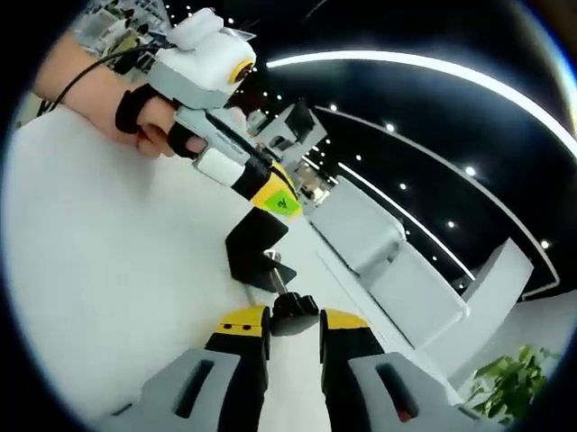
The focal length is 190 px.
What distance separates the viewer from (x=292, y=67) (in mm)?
3536

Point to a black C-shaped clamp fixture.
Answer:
(256, 247)

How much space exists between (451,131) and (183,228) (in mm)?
3095

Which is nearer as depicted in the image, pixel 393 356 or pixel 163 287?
pixel 393 356

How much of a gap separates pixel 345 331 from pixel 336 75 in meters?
4.032

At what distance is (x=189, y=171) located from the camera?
9.30 inches

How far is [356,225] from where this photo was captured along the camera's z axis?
78.6cm

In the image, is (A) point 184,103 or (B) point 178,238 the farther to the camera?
(B) point 178,238

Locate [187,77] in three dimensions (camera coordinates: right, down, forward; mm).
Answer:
(-73, -93, 85)

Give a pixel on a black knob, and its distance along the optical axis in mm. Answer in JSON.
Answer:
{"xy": [293, 311], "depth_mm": 104}

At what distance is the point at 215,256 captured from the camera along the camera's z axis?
15.0cm

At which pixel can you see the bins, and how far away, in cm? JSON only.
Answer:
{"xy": [397, 270], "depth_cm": 62.2}

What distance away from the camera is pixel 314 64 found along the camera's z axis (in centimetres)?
298.3

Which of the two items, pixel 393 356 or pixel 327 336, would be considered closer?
pixel 393 356

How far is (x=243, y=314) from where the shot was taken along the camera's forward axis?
9.3cm

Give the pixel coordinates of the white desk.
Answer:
[99, 270]

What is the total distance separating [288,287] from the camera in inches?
8.54

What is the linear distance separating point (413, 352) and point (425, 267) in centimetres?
30.5

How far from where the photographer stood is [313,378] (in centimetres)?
10.7

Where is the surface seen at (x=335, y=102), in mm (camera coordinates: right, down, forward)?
(875, -2629, 3711)

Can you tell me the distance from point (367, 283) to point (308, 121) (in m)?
1.925
